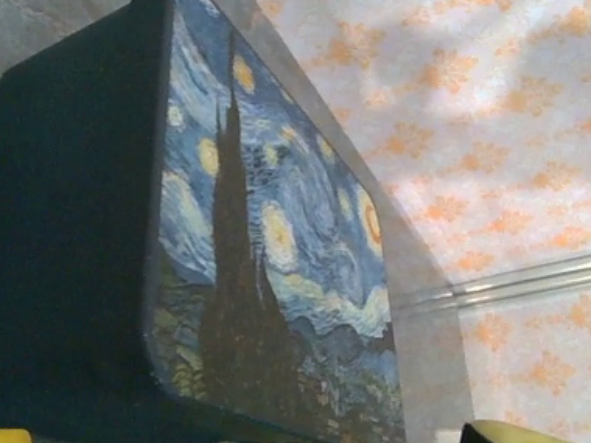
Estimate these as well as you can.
Please report the distance between the lens and pixel x=266, y=288. Measure in cm.

17.7 centimetres

Please report the distance between the lens and pixel x=440, y=139. Measure in cm.

65.6 centimetres

Please report the distance between the lens and pixel x=153, y=2. Measure in cm.

17.0 centimetres

Please report the distance between the lens and pixel x=400, y=53. Measure in cm.

55.9 centimetres

Please report the distance between the lens and pixel x=262, y=182. Measure in cm.

19.3 centimetres

Please report the distance between the lens and pixel x=234, y=103. Measure in cm.

18.9 centimetres

Where along the depth axis is pixel x=216, y=148, counting from the camera? Measure in cm.

17.2 centimetres

